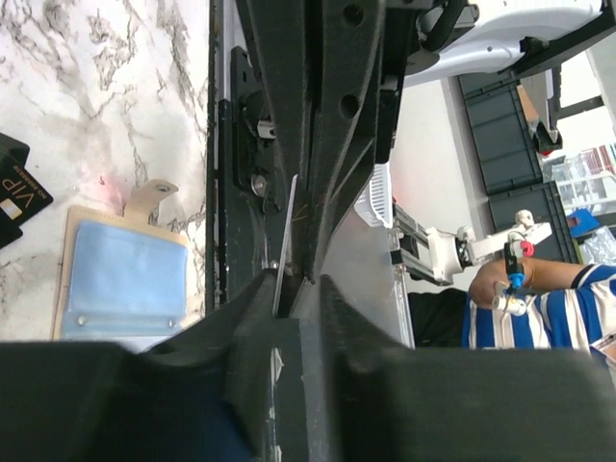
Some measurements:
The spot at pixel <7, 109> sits 24.1 cm from the camera.
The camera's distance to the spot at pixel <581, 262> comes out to 189.1 cm.
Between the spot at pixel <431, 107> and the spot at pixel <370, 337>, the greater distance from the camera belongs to the spot at pixel <431, 107>.
